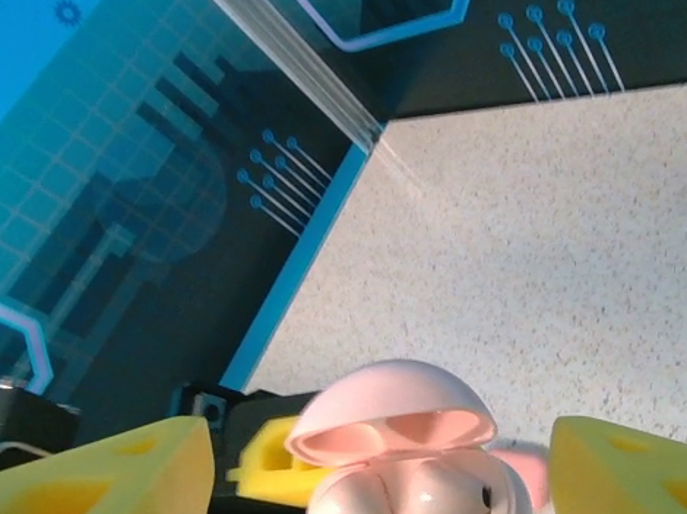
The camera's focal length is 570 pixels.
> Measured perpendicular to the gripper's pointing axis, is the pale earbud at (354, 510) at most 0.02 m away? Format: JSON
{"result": false}
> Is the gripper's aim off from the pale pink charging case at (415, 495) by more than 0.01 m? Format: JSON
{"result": true}
